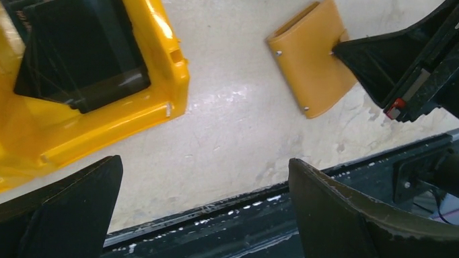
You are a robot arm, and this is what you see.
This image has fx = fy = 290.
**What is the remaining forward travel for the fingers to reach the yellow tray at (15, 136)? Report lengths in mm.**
27

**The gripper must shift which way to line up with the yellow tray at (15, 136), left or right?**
left

